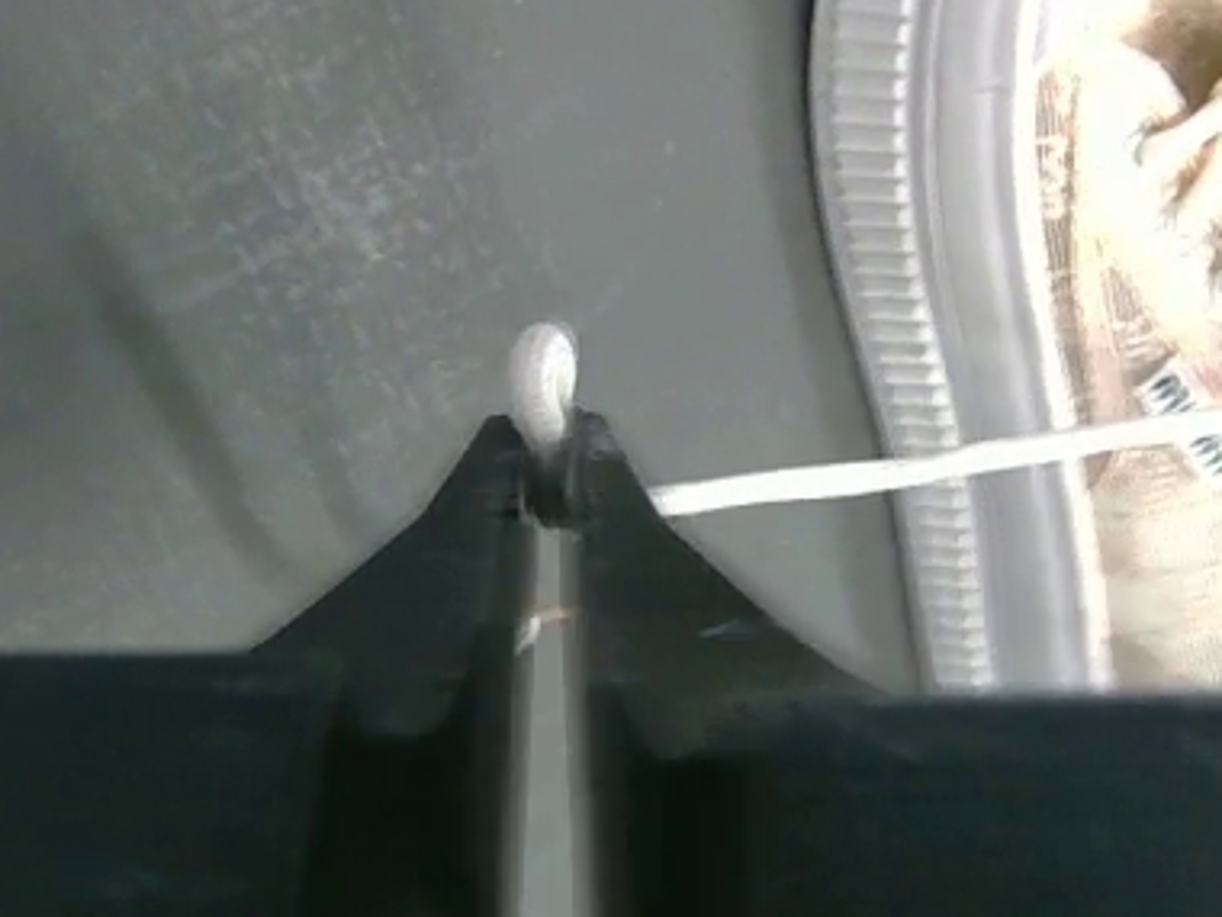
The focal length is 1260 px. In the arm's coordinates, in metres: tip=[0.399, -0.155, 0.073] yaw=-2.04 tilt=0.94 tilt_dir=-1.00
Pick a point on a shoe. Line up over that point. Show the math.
Shoe: pixel (1059, 156)
Where the gripper would land: (344, 381)
Error right in the image ≈ 0.115 m
Error up in the image ≈ 0.034 m
Image right, in the arm's axes = (cos(yaw), sin(yaw)) = (cos(-2.04), sin(-2.04)) = (-0.452, -0.892)
Image up, in the arm's axes = (-sin(yaw), cos(yaw)) = (0.892, -0.452)
Move = error right × image right + error up × image up = 0.115 × (-0.452, -0.892) + 0.034 × (0.892, -0.452) = (-0.022, -0.118) m
New position = tip + move = (0.399, -0.155) + (-0.022, -0.118) = (0.377, -0.273) m
Length of the move = √((-0.022)² + (-0.118)²) = 0.120 m
Lined up before moving (within 0.02 m)? 0.120 ≥ 0.02, so no
